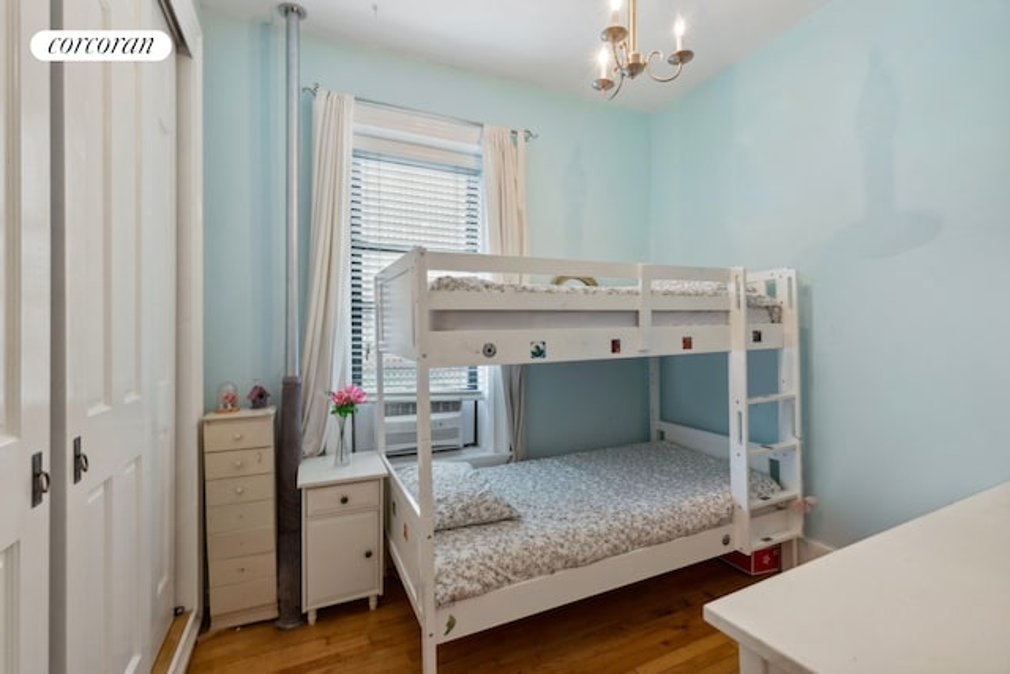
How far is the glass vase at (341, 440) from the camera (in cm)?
218.2
